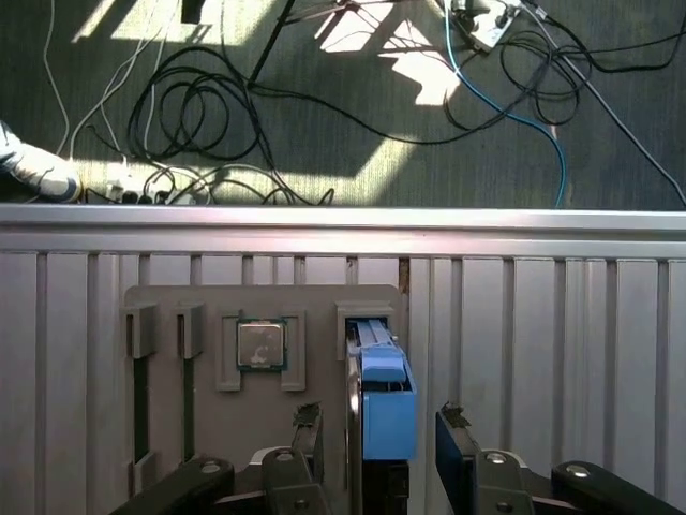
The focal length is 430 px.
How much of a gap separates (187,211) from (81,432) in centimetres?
18.8

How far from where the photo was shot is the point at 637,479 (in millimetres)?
321

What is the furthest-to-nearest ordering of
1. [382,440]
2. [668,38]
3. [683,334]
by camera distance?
[668,38] > [683,334] > [382,440]

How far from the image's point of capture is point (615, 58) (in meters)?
1.136

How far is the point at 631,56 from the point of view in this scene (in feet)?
3.723

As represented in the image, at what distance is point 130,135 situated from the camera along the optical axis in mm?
1165

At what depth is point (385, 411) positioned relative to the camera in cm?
16.3

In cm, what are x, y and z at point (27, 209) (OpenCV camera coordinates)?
(-24.3, -4.1, 32.3)

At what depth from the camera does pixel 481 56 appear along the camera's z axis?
114.5 centimetres

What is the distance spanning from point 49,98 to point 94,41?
0.664 feet

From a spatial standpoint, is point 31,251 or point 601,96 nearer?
point 31,251

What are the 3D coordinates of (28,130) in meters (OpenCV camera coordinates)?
(-0.879, -0.370, 1.172)

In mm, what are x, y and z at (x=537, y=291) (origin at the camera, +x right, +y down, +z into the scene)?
(148, 22, 322)

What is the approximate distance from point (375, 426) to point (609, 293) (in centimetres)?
25.1

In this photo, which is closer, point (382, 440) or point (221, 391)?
point (382, 440)

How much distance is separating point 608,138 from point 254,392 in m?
1.220

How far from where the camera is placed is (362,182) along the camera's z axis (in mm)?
1153

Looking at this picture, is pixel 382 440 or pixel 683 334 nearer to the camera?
pixel 382 440

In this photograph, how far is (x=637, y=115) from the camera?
113.7 cm

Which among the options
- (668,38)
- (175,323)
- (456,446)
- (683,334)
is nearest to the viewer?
(456,446)

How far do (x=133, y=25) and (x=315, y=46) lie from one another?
1.682 feet

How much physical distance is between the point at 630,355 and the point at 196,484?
34.0 centimetres

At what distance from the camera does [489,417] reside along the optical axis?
322 millimetres
